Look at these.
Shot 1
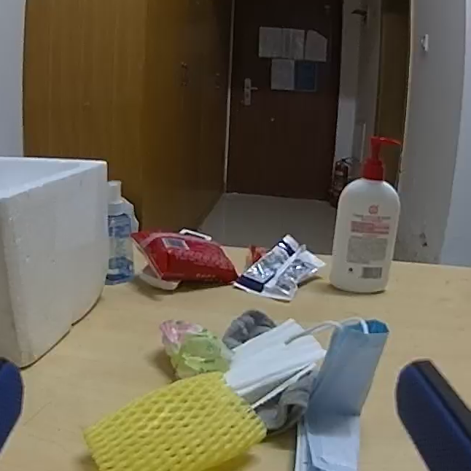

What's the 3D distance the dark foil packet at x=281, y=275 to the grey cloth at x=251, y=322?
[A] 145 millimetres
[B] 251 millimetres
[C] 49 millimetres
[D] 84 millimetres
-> A
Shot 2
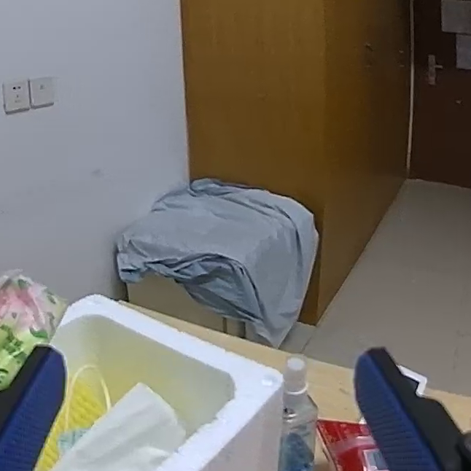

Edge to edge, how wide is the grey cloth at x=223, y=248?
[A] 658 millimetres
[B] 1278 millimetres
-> A
